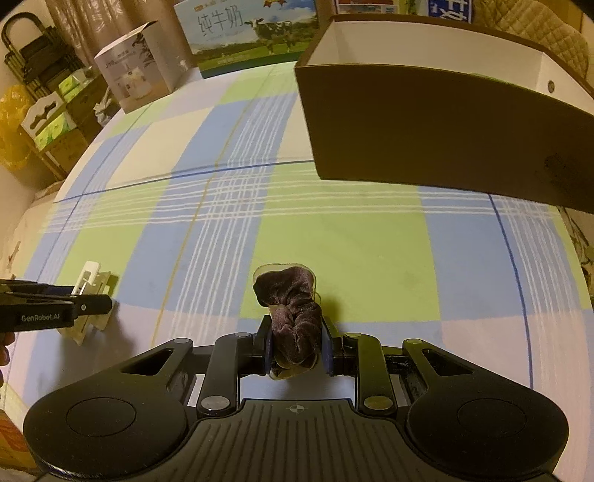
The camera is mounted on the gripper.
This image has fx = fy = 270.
Operator: Which would the camera see as farther away: the spot at column 528, row 231 or the dark purple velvet scrunchie near column 293, row 319?
Robot: spot at column 528, row 231
Operator: The spot at column 303, row 76 or the spot at column 142, row 158: which one is nearer the camera?
Robot: spot at column 303, row 76
Operator: Between the spot at column 279, row 200 and the brown box near column 427, row 126, what's closest to the camera?
Robot: brown box near column 427, row 126
Operator: Next: the spot at column 321, row 174 or the spot at column 462, row 351, which is closer to the camera?
Robot: spot at column 462, row 351
